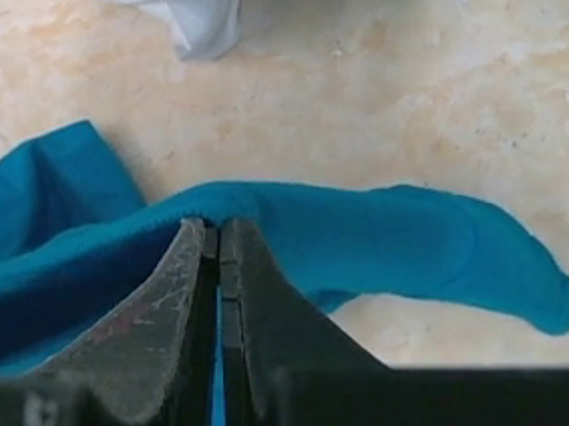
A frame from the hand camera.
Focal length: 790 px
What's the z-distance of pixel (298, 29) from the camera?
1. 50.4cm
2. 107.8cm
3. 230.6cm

1

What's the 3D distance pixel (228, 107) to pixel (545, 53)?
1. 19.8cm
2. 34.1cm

1

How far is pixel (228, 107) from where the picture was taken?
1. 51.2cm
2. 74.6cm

1

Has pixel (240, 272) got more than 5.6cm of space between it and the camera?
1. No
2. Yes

2

